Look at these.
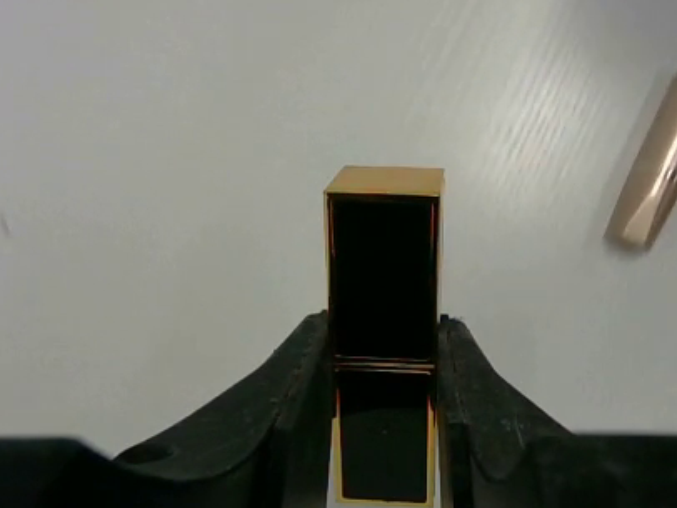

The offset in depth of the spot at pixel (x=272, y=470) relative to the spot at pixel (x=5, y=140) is -0.26 metres.
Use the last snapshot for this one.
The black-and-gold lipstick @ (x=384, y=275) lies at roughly 0.13 metres from the camera.
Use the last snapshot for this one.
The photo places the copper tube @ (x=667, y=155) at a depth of 0.25 metres.
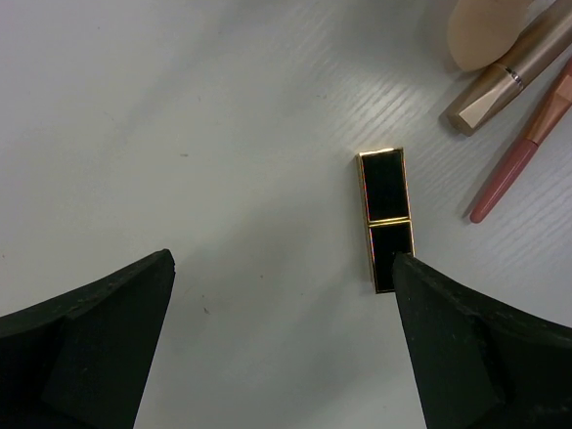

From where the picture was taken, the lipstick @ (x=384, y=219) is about 0.19 metres away.
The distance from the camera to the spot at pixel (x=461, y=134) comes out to 0.20 metres.
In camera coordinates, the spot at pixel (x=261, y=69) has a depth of 0.21 metres.
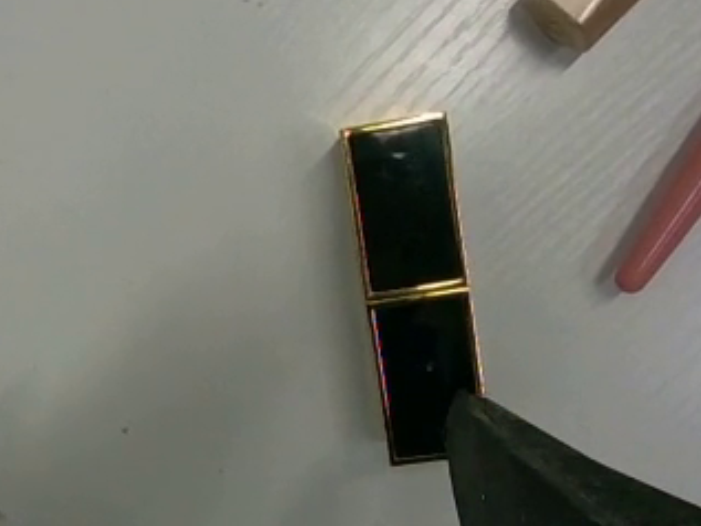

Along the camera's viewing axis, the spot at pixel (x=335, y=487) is 0.21 metres out.
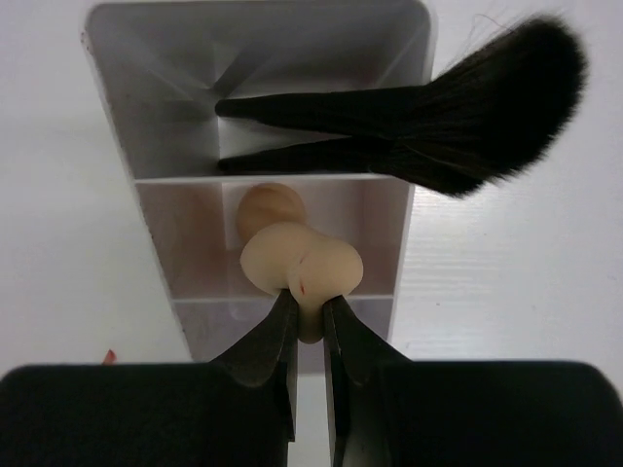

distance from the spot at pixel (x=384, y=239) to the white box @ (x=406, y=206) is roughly 0.04 metres
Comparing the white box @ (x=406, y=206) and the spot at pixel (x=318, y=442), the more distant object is the spot at pixel (x=318, y=442).
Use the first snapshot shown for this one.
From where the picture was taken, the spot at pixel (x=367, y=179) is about 0.13 metres away.
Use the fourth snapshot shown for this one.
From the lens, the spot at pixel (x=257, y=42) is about 0.13 metres away.
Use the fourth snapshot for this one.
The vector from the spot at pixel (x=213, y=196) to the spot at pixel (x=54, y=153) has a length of 0.11 metres.
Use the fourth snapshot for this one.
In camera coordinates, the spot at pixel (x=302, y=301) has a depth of 0.13 metres.
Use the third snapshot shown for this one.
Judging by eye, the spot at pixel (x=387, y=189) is 0.19 metres from the camera.
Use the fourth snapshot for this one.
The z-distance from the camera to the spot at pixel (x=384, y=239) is 0.18 metres.
